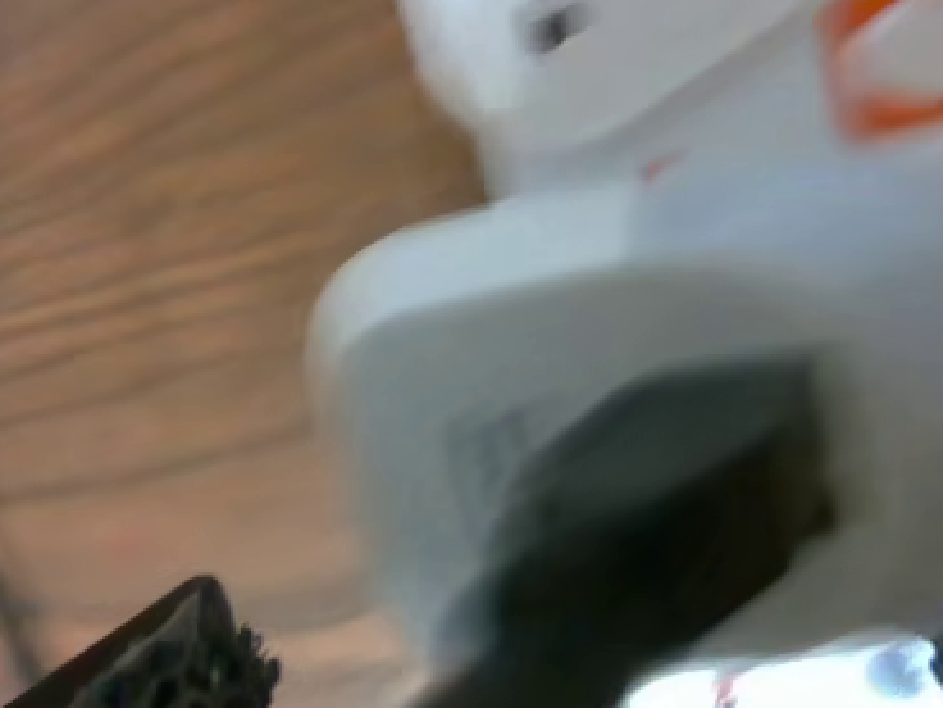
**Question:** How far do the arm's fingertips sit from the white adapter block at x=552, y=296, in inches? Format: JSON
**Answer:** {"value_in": 1.7}

